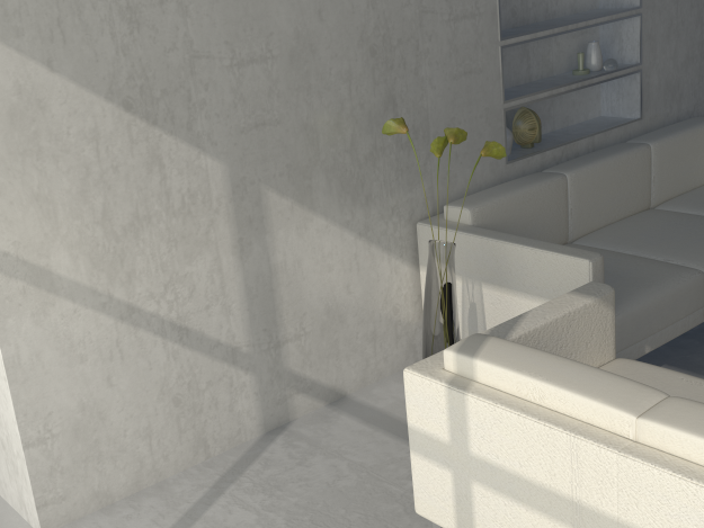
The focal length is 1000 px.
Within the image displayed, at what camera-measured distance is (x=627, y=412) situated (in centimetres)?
218

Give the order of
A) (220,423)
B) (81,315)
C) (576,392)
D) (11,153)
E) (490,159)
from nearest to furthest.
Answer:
1. (576,392)
2. (11,153)
3. (81,315)
4. (220,423)
5. (490,159)

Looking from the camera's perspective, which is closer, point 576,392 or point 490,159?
point 576,392

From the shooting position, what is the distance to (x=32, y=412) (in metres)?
2.97

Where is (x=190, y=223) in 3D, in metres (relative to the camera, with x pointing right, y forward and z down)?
(-0.52, 3.22, -0.13)

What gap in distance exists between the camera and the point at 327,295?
3.66 metres

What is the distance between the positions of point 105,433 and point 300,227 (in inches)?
38.4

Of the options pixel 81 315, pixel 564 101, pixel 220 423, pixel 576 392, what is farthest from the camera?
pixel 564 101

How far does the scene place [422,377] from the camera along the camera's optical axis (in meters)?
2.56

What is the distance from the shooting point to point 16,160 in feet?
9.17

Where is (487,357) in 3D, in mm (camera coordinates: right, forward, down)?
(331, 2488, 230)

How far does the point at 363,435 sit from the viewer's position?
11.5ft

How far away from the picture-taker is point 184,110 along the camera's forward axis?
3.12 metres

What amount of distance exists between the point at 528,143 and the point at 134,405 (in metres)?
2.11

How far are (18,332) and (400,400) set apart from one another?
1.47 m

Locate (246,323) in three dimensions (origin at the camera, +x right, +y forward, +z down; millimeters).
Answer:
(-367, 3441, 207)

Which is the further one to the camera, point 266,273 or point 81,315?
point 266,273

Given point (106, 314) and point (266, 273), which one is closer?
point (106, 314)

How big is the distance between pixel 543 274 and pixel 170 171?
1294mm

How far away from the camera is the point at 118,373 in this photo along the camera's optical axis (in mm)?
3147

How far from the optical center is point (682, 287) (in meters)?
3.61

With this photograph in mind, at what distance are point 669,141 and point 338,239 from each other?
5.64 ft

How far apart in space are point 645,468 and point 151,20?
190 centimetres
